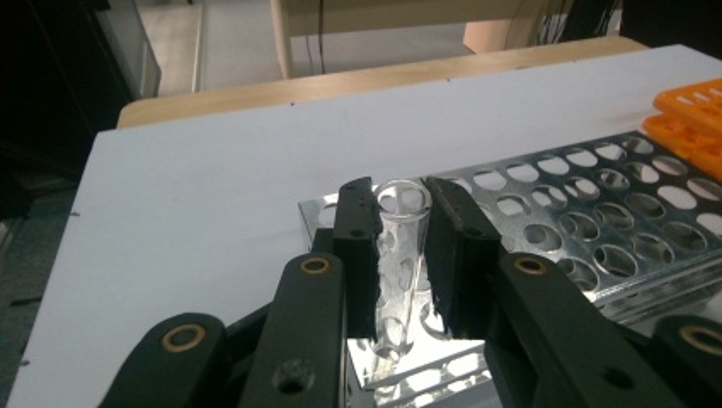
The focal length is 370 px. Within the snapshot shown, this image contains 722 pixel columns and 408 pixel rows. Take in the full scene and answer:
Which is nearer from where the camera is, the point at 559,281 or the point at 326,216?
the point at 559,281

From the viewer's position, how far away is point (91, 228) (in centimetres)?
27.8

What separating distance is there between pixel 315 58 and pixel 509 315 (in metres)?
1.65

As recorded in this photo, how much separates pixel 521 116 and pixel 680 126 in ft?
0.46

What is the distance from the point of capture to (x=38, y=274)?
1.06 m

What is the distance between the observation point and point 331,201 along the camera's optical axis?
198 millimetres

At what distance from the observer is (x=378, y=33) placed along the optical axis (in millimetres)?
2292

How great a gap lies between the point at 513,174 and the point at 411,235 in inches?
5.56

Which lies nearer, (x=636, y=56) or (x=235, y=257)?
(x=235, y=257)

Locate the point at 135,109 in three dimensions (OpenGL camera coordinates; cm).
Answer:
(-26.8, 11.2, -43.8)

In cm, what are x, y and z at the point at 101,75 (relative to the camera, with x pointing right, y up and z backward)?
(-82.7, 41.0, -117.2)

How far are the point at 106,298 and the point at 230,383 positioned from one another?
227 millimetres

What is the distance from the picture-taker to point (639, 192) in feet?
0.68

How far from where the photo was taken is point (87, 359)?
0.678ft

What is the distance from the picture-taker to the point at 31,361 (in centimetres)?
20.6

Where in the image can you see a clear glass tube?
(401,255)

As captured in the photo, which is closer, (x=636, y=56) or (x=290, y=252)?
(x=290, y=252)

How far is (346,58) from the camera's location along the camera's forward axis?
199.3 centimetres
